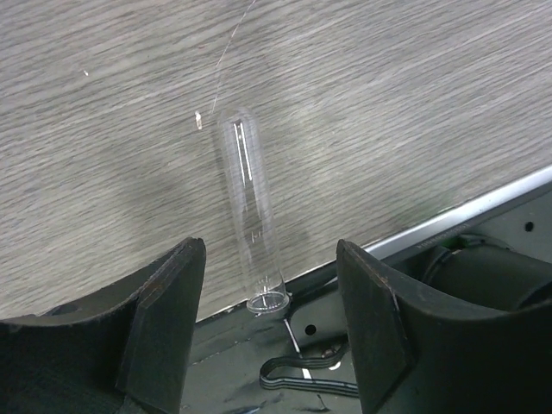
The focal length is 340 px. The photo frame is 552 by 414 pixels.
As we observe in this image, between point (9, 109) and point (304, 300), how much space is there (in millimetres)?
169

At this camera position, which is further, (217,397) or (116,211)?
(217,397)

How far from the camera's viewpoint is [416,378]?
0.070 m

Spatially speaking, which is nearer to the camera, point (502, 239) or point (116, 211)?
point (116, 211)

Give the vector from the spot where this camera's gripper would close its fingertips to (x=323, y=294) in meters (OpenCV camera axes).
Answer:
(0.029, 0.028, 0.034)

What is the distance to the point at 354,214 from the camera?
185 mm

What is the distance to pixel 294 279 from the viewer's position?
0.607ft

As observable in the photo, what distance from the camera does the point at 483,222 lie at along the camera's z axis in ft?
0.630

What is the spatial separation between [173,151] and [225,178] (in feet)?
0.093

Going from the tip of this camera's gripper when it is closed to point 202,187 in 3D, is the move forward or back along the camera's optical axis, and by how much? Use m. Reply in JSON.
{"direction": "forward", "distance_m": 0.021}

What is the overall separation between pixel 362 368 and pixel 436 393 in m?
0.048

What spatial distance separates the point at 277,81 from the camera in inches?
6.64

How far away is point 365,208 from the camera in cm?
18.6

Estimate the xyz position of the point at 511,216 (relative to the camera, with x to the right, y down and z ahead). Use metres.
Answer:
(0.135, 0.005, 0.193)

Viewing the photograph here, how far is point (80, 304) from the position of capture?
0.258 feet

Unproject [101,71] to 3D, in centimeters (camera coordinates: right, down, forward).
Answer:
(-8.1, -6.4, 15.5)

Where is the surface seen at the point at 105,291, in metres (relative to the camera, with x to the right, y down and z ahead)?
(-0.046, 0.022, 0.090)

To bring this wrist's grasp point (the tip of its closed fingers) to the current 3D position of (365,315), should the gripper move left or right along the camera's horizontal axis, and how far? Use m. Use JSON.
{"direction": "right", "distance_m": 0.031}

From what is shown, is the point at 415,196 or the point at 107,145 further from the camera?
the point at 415,196

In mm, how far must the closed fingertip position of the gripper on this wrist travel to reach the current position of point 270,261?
34

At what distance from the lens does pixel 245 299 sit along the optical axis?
0.598 ft

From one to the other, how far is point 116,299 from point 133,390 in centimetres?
2.1

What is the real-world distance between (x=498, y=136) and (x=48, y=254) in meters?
0.249

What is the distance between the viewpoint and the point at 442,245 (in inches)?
7.46

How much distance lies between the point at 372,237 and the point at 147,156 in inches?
4.94
